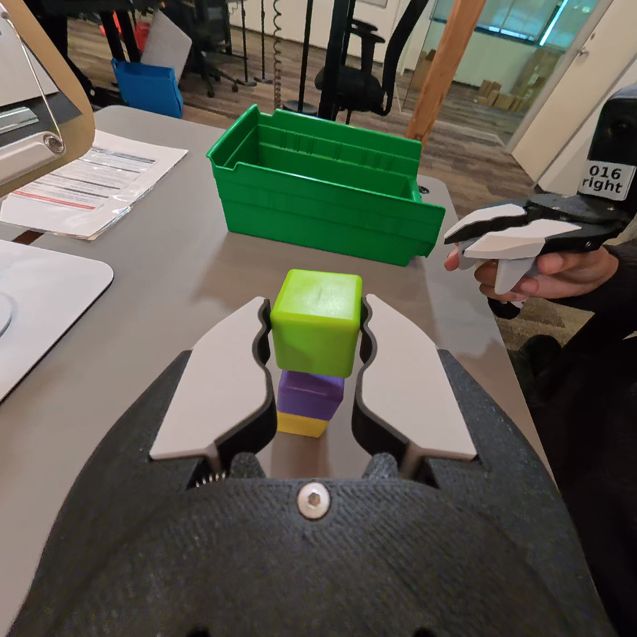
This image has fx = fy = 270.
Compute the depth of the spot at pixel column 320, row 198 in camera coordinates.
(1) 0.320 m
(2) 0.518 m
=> (1) 0.320 m
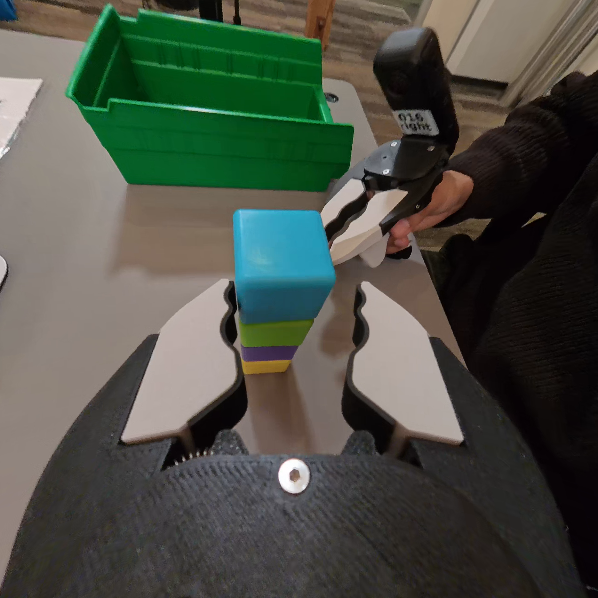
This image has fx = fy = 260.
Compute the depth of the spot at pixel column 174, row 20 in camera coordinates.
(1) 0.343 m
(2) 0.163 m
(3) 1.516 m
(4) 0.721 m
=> (1) 0.343 m
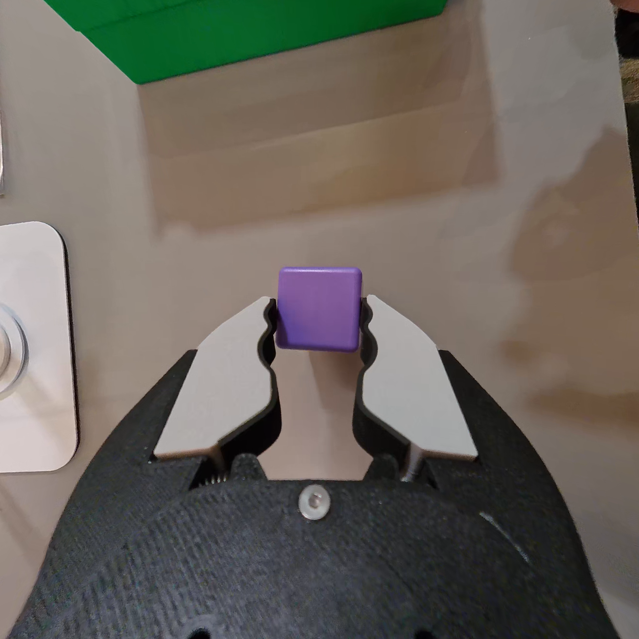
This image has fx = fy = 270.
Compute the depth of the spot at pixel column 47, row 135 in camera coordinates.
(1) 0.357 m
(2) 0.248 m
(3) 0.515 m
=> (2) 0.248 m
